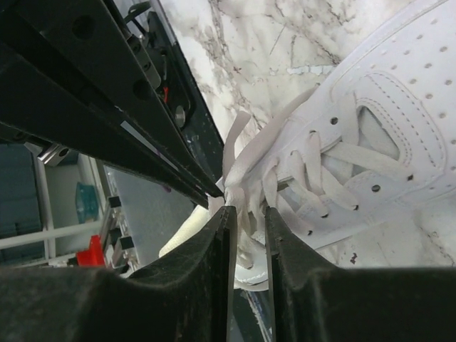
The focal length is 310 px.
What is the depth gap between the gripper fingertips and the shoe located at (429, 114), along the approach direction only? Reply in plain English.
The remaining forward travel before the fingers are even with the shoe located at (429, 114) is 1.6cm.

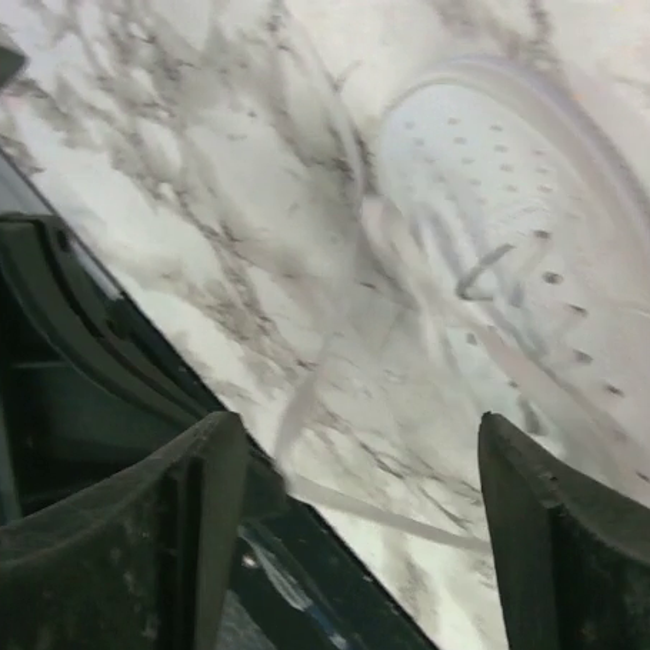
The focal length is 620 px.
What is the depth gap between the gripper fingertips and the white sneaker located at (515, 232), along the approach direction only? Reply in plain English.
The remaining forward travel before the fingers are even with the white sneaker located at (515, 232) is 12.9cm.

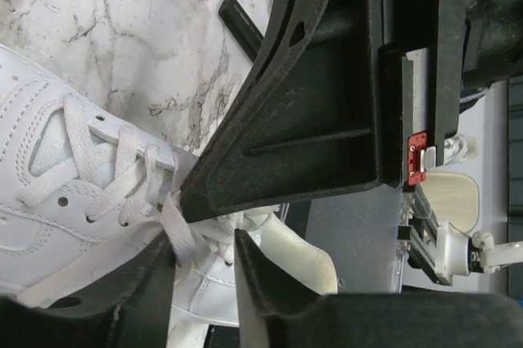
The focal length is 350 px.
What is the depth gap between the gripper fingertips and the shoe located at (26, 181), along the approach direction only? Reply in plain English.
The remaining forward travel before the fingers are even with the shoe located at (26, 181) is 0.6cm.

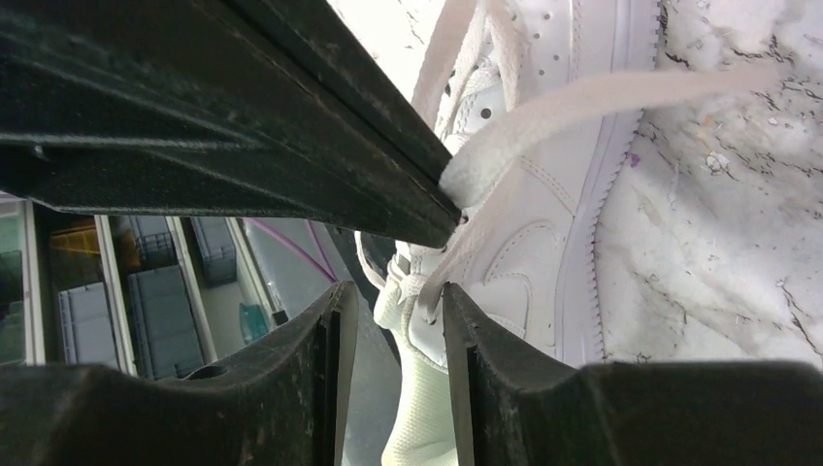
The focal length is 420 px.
What is the depth gap between the gripper fingertips and the sole located at (633, 52), along the approach direction only? Reply in plain English.
The remaining forward travel before the fingers are even with the sole located at (633, 52) is 7.2cm.

